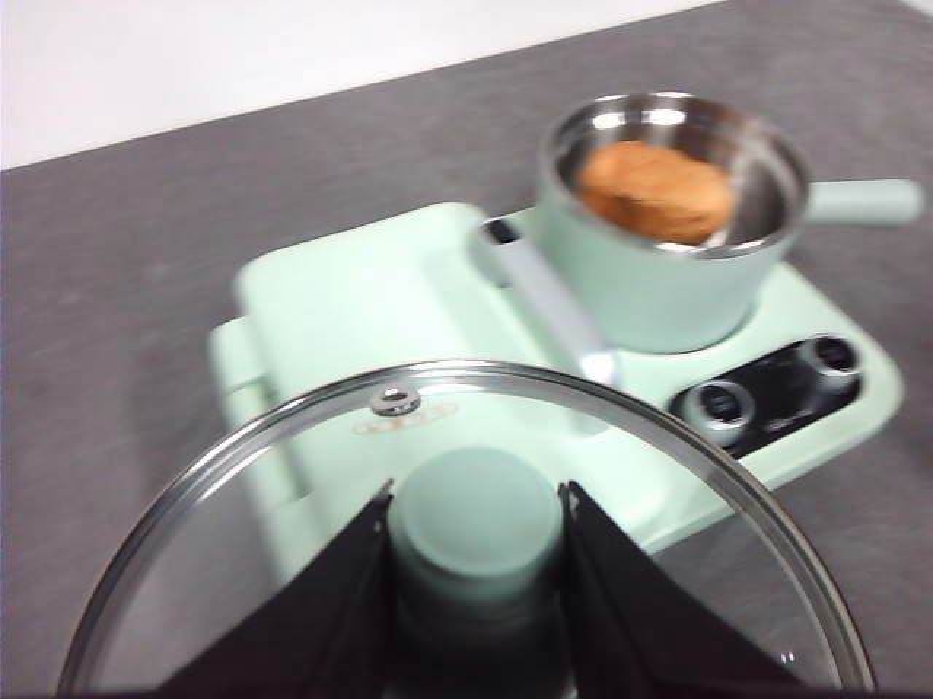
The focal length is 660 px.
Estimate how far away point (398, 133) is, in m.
0.661
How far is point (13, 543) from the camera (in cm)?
38.4
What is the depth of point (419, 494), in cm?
11.1
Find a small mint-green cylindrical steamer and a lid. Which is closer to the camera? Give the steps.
Small mint-green cylindrical steamer: at (659, 297), depth ≈ 37.5 cm
Lid: at (248, 552), depth ≈ 16.6 cm
Depths: 16.6 < 37.5
Closer: lid
